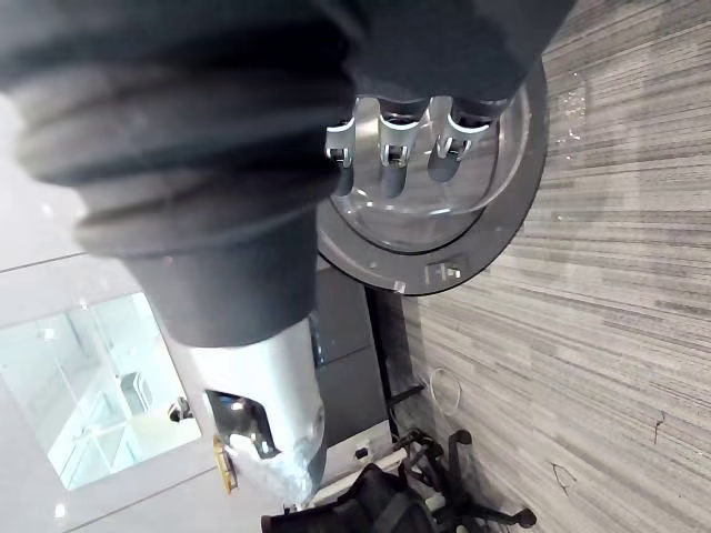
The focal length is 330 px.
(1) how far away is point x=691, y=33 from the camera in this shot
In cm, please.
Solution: Roughly 48.0 cm.
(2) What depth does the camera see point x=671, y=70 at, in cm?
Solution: 51.9 cm, roughly.
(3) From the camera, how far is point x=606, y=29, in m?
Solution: Depth: 0.579 m.
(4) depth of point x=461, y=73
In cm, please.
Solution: I'd say 6.7 cm.
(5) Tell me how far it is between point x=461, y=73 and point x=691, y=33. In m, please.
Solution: About 0.722 m apart.
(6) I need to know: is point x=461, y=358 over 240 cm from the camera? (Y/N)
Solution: N
